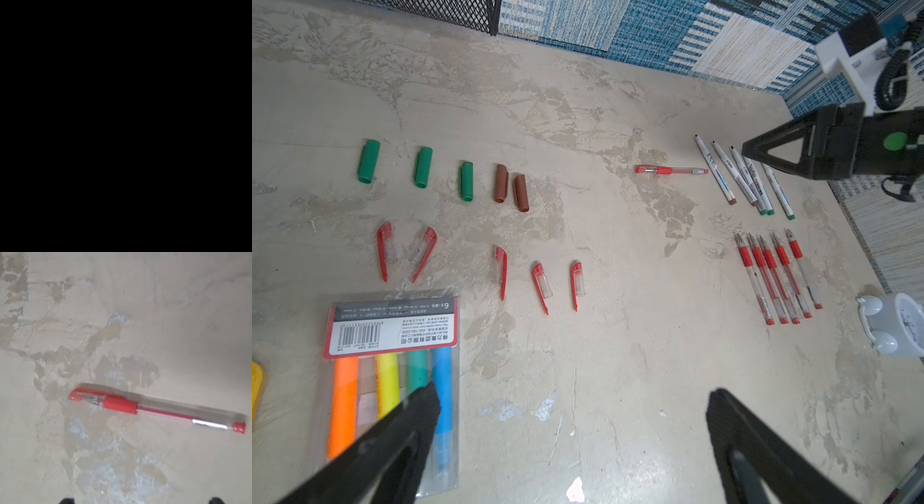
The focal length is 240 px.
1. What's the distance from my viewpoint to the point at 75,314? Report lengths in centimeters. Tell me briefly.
Its depth is about 24.2 cm.
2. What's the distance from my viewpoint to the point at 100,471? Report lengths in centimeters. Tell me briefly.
Its depth is about 21.1 cm.
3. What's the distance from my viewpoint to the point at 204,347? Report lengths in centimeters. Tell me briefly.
Its depth is about 19.5 cm.
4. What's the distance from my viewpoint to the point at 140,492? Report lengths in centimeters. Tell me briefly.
Its depth is about 19.7 cm.
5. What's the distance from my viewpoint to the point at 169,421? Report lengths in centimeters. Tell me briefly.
Its depth is about 19.7 cm.
